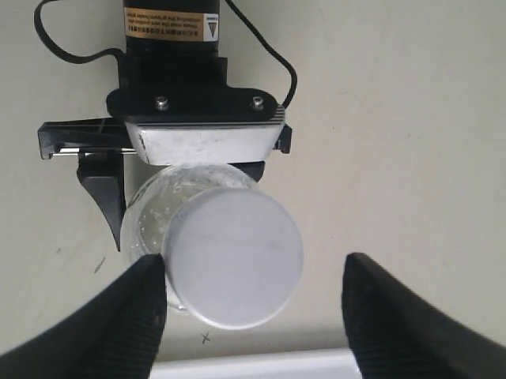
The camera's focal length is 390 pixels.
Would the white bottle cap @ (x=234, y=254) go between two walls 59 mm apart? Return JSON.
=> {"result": true}
